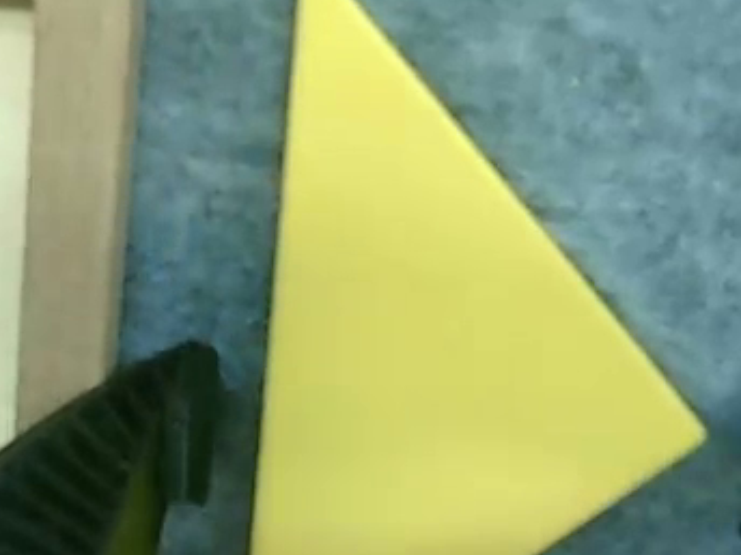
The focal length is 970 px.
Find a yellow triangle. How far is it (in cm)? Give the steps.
Position in the image: (464, 405)
Edges: (272, 323), (646, 355)
Apparent size = √((646 − 272)² + (355 − 323)²) = 375 px
Actual size ≈ 4.1 cm
Depth = focal length × actual size ÷ apparent size = 970 × 4.1 ÷ 375 = 10.6 cm
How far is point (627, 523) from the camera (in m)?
0.12
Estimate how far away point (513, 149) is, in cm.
10.6
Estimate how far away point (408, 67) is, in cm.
10.3
